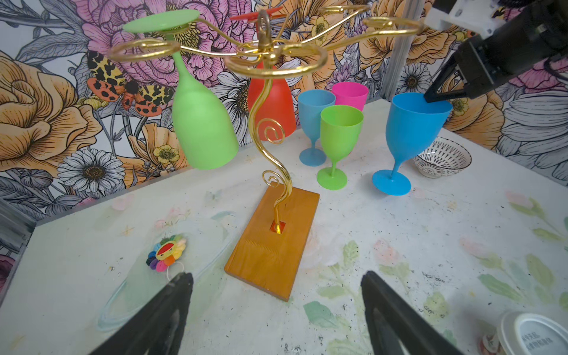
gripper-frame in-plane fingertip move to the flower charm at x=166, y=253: 0.205 meters left and 0.212 meters down.
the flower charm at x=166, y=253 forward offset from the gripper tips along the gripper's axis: 0.214 meters.
